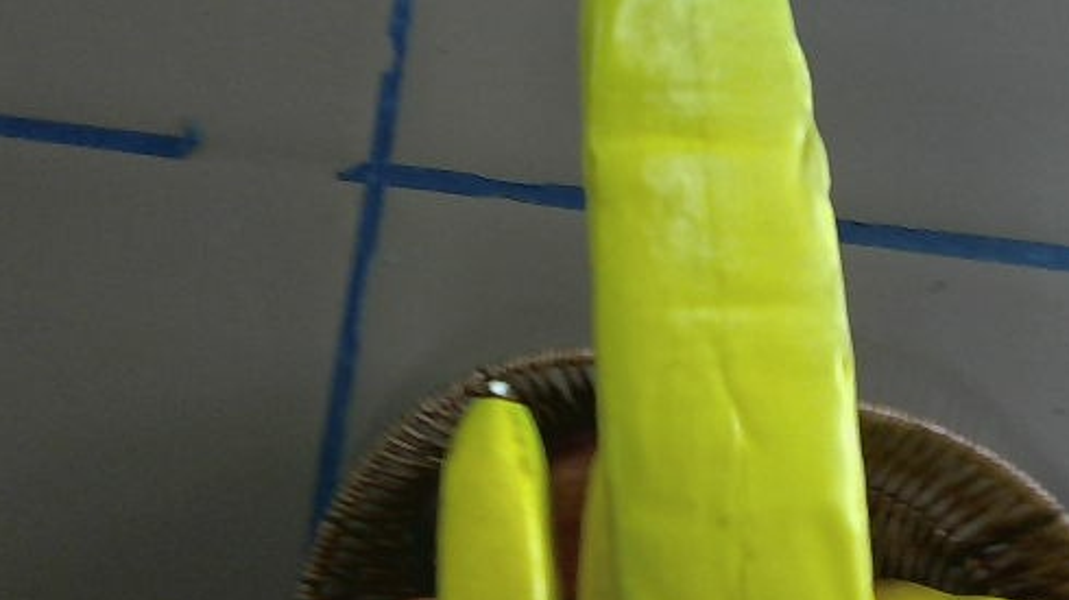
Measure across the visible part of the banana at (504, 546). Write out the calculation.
Real span ≈ 3.6 cm
Opposite edges: (437, 546), (550, 546)
Span in the image = 550 - 437 = 113 px
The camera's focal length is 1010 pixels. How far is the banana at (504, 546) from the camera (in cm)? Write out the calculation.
Distance = focal length · real span / span in the image = 1010 · 3.6 / 113 = 32.2 cm
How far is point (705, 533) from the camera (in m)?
0.14
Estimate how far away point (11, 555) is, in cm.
44.0
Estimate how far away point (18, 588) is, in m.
0.44
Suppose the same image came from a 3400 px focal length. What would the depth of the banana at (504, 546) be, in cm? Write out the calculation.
Distance = focal length · real span / span in the image = 3400 · 3.6 / 113 = 108.3 cm
